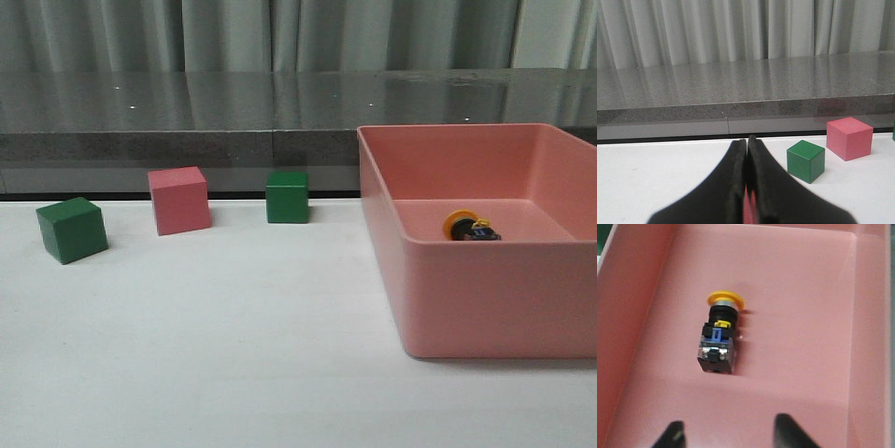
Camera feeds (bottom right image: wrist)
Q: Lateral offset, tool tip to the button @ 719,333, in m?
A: 0.011 metres to the left
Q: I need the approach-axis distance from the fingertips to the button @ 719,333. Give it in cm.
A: 23.1 centimetres
